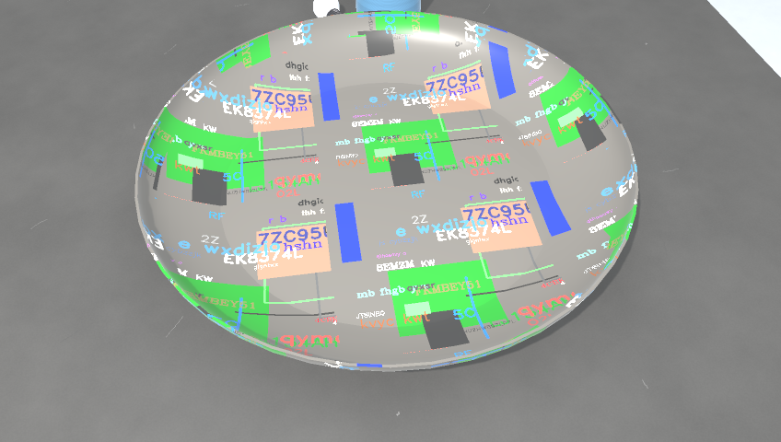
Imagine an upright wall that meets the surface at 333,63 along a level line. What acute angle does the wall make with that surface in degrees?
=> 62
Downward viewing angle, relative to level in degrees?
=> 49
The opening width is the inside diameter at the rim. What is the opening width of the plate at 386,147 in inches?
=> 10.8
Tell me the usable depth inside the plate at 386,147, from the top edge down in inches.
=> 1.2
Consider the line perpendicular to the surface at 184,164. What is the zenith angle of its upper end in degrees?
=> 32
